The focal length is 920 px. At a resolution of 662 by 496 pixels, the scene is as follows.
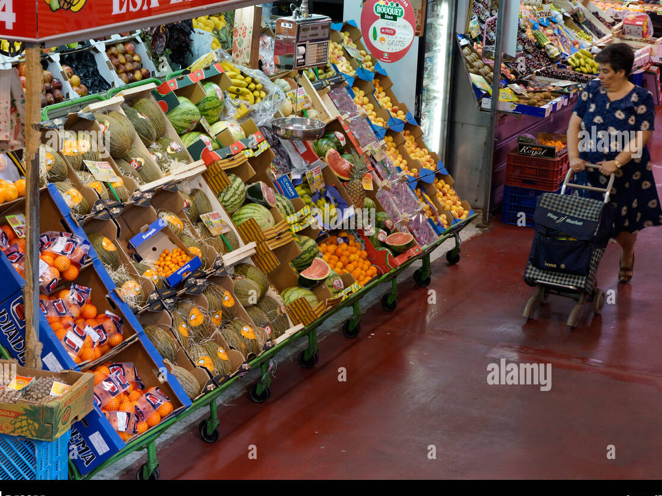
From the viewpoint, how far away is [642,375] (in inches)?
248

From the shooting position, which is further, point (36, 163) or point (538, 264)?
point (538, 264)

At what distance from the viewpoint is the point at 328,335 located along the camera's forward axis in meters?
6.74

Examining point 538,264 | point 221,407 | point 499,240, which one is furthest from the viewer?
point 499,240

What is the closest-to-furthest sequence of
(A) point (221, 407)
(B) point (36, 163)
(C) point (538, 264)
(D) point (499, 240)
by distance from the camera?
(B) point (36, 163), (A) point (221, 407), (C) point (538, 264), (D) point (499, 240)

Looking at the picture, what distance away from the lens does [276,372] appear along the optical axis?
20.2ft

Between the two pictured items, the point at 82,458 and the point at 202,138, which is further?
the point at 202,138

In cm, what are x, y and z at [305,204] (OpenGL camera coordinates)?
(-18, 31, -655)

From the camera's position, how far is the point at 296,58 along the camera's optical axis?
638cm

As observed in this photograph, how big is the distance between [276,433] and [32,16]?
9.38ft

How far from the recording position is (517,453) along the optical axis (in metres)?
5.30

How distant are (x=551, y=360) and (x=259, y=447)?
2.36m

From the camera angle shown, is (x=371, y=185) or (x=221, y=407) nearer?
(x=221, y=407)

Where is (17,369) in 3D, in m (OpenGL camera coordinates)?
(-1.39, -0.54, -4.12)

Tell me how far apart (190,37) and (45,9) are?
12.0ft

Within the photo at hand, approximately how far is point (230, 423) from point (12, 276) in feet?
5.67

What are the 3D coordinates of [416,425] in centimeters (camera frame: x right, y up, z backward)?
(52, -107, -556)

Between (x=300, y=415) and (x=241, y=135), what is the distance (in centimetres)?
197

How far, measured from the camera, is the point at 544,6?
11816 mm

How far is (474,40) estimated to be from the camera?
9.50 metres

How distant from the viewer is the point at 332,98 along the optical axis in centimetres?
750

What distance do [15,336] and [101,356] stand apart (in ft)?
1.56

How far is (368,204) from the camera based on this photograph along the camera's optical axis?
7.06 metres
